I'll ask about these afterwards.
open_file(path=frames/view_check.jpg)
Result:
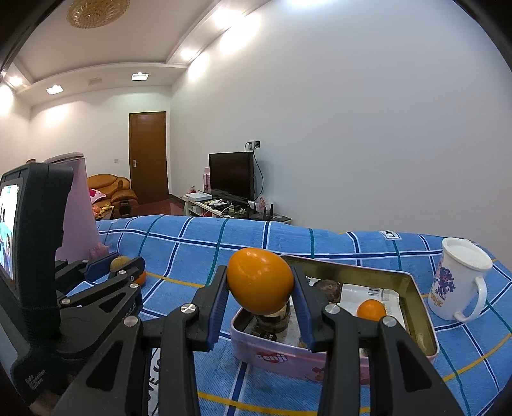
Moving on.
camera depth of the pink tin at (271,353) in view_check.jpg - 0.14 m
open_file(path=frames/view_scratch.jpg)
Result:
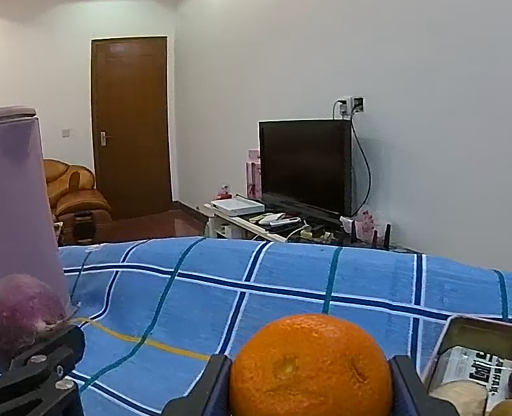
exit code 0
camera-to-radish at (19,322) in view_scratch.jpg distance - 0.15 m
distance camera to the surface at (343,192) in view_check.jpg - 1.24 m
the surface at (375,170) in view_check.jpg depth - 1.03 m
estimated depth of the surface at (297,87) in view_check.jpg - 1.30 m
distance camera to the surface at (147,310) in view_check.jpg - 0.21 m
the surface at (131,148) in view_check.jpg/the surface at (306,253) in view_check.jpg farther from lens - the surface at (131,148) in view_check.jpg
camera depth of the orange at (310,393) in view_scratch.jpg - 0.09 m
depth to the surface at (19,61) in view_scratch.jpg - 3.63 m
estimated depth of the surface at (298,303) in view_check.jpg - 0.09 m
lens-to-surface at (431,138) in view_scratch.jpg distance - 1.46 m
